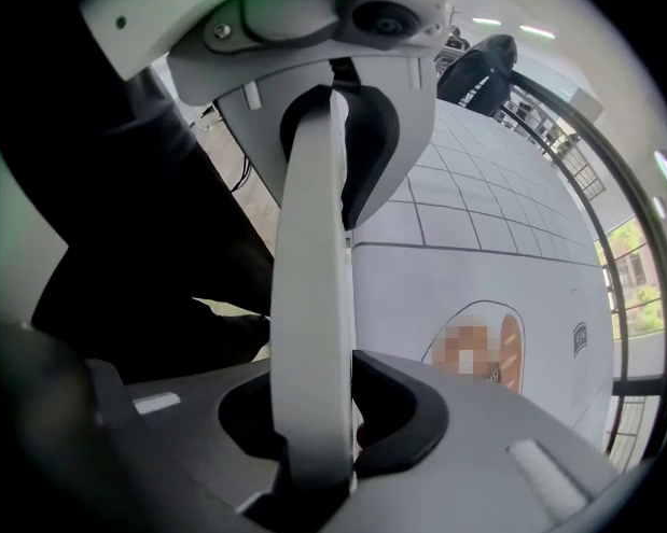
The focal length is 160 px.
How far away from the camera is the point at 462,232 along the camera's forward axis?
141 mm

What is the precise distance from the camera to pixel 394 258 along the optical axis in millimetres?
135

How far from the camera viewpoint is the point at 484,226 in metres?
0.14

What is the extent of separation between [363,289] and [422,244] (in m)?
0.07

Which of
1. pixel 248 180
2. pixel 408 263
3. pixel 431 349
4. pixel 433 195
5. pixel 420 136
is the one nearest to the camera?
pixel 420 136

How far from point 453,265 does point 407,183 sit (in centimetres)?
10.3

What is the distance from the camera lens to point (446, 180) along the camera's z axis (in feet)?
0.55

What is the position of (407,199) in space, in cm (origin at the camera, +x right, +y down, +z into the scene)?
(7.8, -7.1, 15.6)

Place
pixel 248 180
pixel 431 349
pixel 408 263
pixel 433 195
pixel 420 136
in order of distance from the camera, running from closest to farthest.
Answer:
pixel 420 136, pixel 431 349, pixel 408 263, pixel 433 195, pixel 248 180

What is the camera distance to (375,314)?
121mm

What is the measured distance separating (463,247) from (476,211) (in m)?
0.06

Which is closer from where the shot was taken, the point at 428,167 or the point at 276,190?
the point at 276,190

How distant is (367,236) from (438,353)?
115mm

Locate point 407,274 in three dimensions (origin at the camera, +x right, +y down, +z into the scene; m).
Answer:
(0.063, 0.006, 0.130)

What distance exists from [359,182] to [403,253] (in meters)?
0.08

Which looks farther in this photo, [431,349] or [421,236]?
[421,236]

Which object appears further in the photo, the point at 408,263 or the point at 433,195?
the point at 433,195

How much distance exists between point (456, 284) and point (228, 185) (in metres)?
1.62

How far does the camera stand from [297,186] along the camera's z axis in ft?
0.21

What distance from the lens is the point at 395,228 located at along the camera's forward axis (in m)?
0.14

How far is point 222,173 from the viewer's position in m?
1.24

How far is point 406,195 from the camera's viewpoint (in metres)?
0.16

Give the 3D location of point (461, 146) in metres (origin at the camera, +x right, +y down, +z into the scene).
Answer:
(0.221, -0.208, 0.200)
